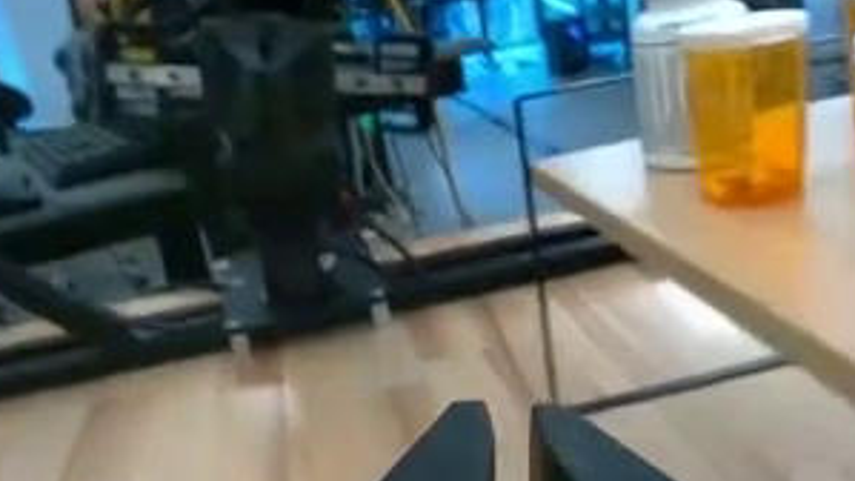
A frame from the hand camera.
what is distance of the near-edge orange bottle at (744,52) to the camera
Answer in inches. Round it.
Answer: About 13 inches from the camera.
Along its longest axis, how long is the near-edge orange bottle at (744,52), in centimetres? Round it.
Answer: That's around 7 centimetres.
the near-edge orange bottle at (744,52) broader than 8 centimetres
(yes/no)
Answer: No
